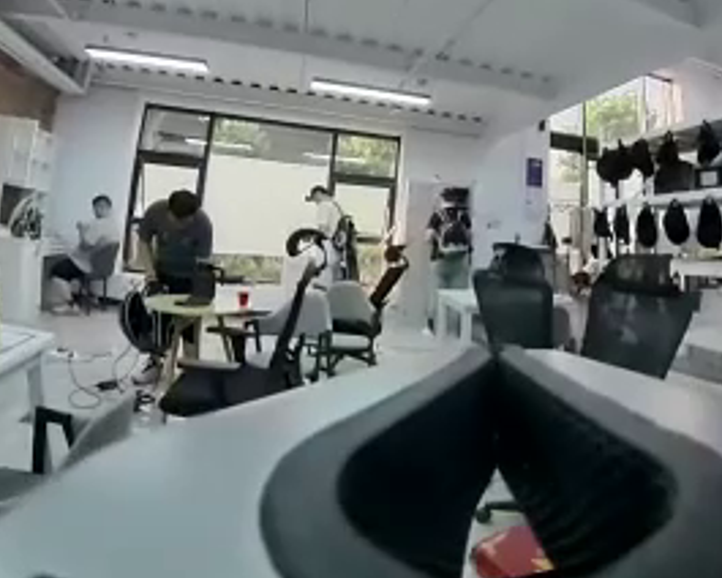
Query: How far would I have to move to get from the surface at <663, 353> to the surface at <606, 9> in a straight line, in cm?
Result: Approx. 242.9 cm
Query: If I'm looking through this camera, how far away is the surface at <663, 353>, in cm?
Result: Approx. 127.9 cm
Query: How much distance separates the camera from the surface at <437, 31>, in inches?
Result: Approx. 112.2 in
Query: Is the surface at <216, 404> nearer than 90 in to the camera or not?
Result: Yes
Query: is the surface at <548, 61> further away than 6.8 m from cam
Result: No
